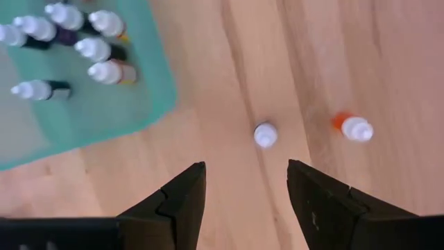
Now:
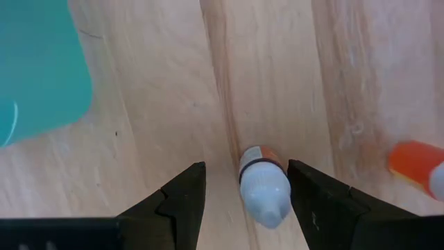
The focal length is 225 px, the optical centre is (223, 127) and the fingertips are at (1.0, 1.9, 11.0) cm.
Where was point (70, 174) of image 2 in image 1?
[165, 148]
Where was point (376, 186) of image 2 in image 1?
[328, 139]
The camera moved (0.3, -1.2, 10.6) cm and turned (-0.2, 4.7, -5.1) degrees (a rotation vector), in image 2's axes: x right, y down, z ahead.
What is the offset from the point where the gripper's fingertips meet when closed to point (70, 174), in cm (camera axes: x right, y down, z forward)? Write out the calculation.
Match in image 1: (165, 148)
Lens distortion: small
Corrected for the turn = (165, 148) rotated by (0.2, -4.7, 5.1) degrees = (143, 142)
Parallax in x = 143 - 70 = 73 px
Pixels from centre = 143 - 223 = -80 px
Depth = (focal length * move right - pixels from centre * move ahead) / parallax = (225 * 0.3 - (-80) * 10.6) / 73 = (67.5 - (-848)) / 73 = 915.5 / 73 = 12.5 cm
Right of the camera = (x - centre x) * depth / focal length = (70 - 223) * 12.5 / 225 = -8.5 cm
Down from the camera = (y - centre y) * depth / focal length = (174 - 127) * 12.5 / 225 = 2.6 cm
Offset = (right, down, depth) - fingertips = (-8.5, 2.6, 12.5) - (1.0, 1.9, 11.0) = (-9.5, 0.7, 1.5) cm
Is that point where the fingertips would close? no
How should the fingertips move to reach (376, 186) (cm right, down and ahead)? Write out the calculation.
Match in image 1: (328, 139)
Lens distortion: small
Corrected for the turn = (328, 139) rotated by (0.2, -4.7, 5.1) degrees = (305, 146)
Parallax in x = 305 - 376 = -71 px
Pixels from centre = 305 - 223 = 82 px
Depth = (focal length * move right - pixels from centre * move ahead) / parallax = (225 * 0.3 - 82 * 10.6) / (-71) = (67.5 - 869.2) / (-71) = -801.7 / (-71) = 11.3 cm
Right of the camera = (x - centre x) * depth / focal length = (376 - 223) * 11.3 / 225 = 7.7 cm
Down from the camera = (y - centre y) * depth / focal length = (186 - 127) * 11.3 / 225 = 3.0 cm
Offset = (right, down, depth) - fingertips = (7.7, 3.0, 11.3) - (1.0, 1.9, 11.0) = (6.7, 1.1, 0.3) cm
Is that point where the fingertips would close? no
